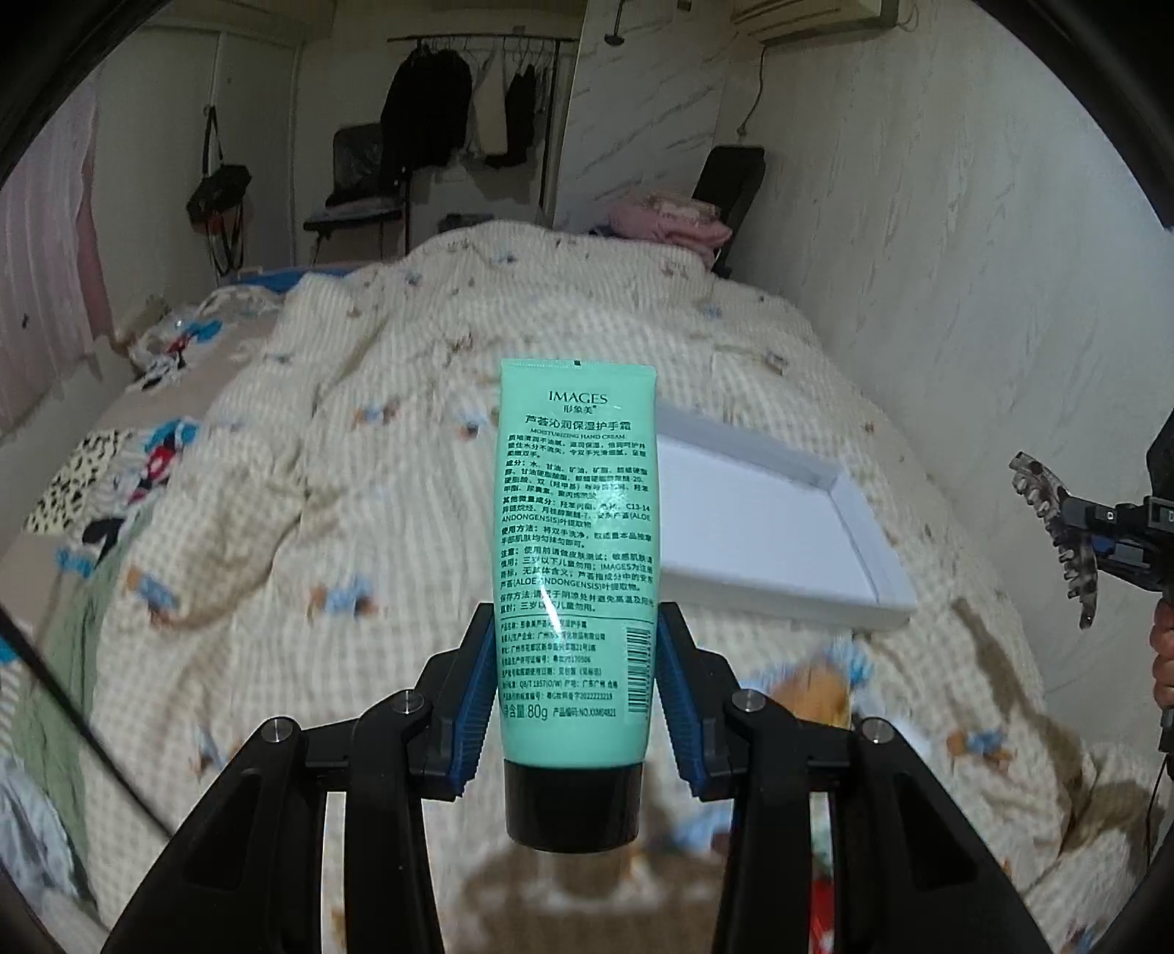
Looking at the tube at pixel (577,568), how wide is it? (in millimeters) 39mm
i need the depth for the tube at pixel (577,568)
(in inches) 4.2in
